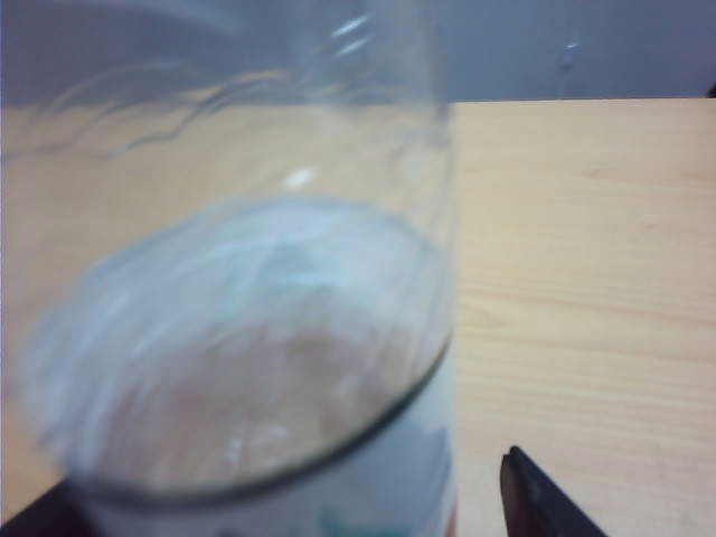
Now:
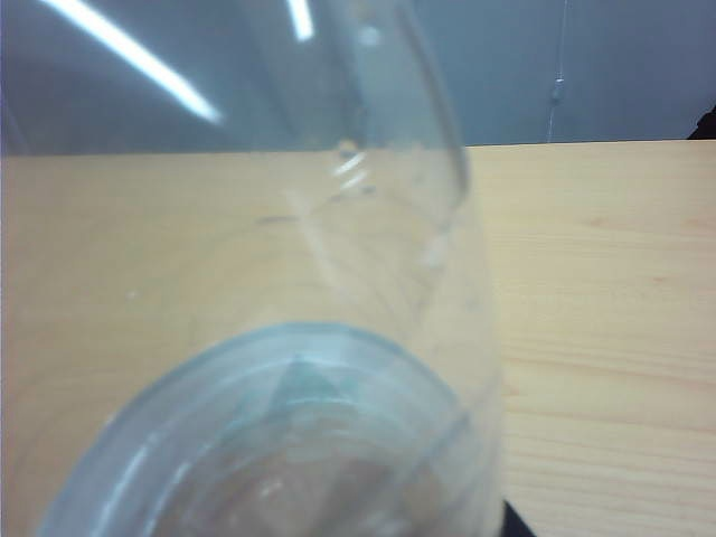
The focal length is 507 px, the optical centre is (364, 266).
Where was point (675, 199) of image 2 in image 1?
[673, 153]
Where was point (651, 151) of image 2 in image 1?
[654, 108]
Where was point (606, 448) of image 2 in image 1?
[584, 372]
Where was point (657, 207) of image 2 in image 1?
[654, 160]
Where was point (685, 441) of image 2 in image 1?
[660, 367]
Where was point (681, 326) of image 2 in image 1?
[667, 267]
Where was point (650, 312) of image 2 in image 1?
[638, 255]
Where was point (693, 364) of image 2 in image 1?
[674, 301]
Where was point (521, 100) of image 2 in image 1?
[532, 64]
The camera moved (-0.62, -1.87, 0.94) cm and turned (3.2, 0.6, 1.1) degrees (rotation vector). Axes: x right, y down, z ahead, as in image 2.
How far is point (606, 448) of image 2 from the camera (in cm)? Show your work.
In image 1: (584, 372)
Lens distortion: small
With the camera's turn undone = (584, 372) rotated by (-3.2, -0.6, -1.1) degrees = (583, 397)
Shift in y = 397 - 448 = -51 px
Pixels from centre = 397 - 266 = 131 px
Depth = (focal length * move down - pixels from centre * move ahead) / shift = (507 * (-1.87) - 131 * 0.94) / (-51) = (-948.09 - 123.14) / (-51) = -1071.23 / (-51) = 21.0 cm
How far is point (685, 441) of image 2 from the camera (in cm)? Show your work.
In image 1: (660, 367)
Lens distortion: small
With the camera's turn undone = (660, 367) rotated by (-3.2, -0.6, -1.1) degrees = (659, 390)
Shift in y = 390 - 441 = -51 px
Pixels from centre = 390 - 266 = 124 px
Depth = (focal length * move down - pixels from centre * move ahead) / shift = (507 * (-1.87) - 124 * 0.94) / (-51) = (-948.09 - 116.56) / (-51) = -1064.65 / (-51) = 20.9 cm
